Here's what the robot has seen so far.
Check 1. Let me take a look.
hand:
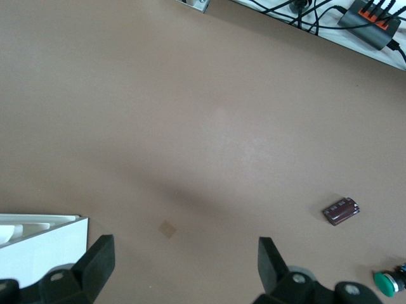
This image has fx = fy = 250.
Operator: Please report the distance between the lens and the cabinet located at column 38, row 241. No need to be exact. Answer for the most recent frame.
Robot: 14 inches
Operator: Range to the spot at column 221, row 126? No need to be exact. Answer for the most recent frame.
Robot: 19 inches
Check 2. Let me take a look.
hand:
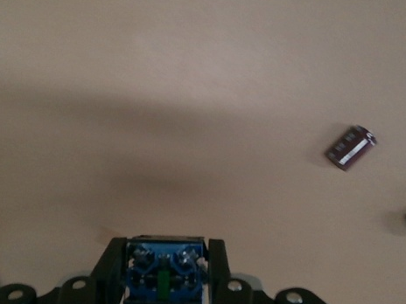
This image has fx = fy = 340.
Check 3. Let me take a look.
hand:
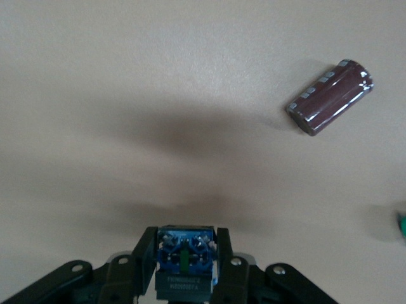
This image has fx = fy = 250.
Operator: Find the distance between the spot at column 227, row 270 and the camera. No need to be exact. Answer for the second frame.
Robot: 5 inches
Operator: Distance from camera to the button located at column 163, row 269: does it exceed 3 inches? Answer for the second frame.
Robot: yes
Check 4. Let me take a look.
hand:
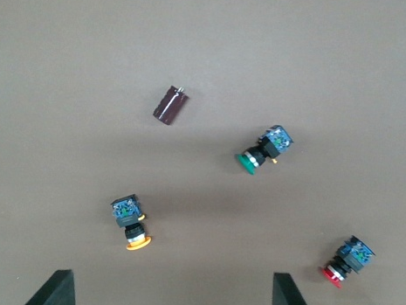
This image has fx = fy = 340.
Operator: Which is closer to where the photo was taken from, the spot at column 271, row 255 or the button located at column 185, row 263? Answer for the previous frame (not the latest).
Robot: the button located at column 185, row 263
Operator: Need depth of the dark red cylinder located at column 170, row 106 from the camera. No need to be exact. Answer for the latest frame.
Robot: 19 inches
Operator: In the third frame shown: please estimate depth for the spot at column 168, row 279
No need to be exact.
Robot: 6 inches
